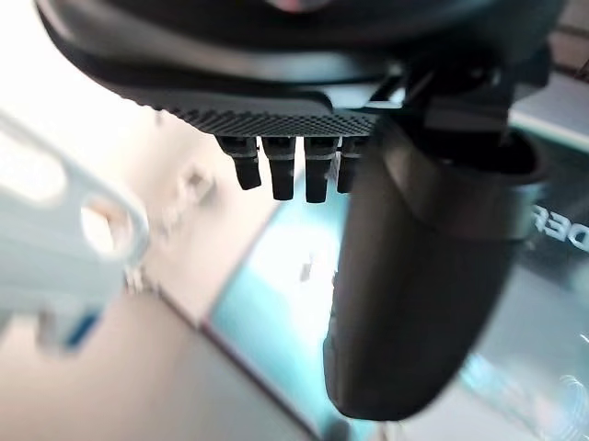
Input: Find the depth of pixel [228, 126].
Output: Pixel [228, 126] appears at a camera distance of 79 millimetres.
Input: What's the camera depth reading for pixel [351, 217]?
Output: Pixel [351, 217] lies at roughly 69 millimetres from the camera.
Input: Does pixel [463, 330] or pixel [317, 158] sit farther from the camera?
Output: Of pixel [463, 330] and pixel [317, 158], the one farther from the camera is pixel [317, 158].
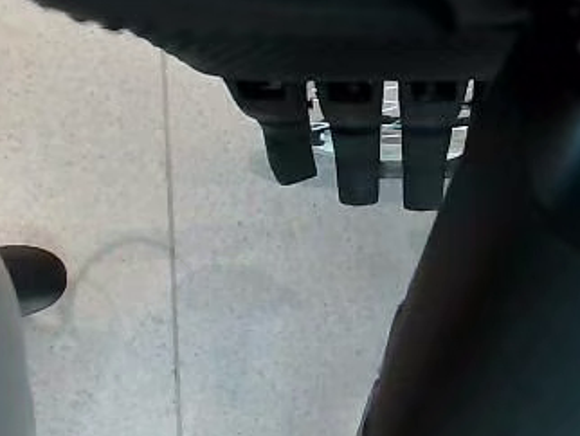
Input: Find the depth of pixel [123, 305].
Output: Pixel [123, 305] appears at a camera distance of 628 millimetres.
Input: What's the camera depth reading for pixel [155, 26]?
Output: Pixel [155, 26] lies at roughly 69 millimetres from the camera.
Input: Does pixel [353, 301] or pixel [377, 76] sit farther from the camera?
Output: Of pixel [353, 301] and pixel [377, 76], the one farther from the camera is pixel [353, 301].
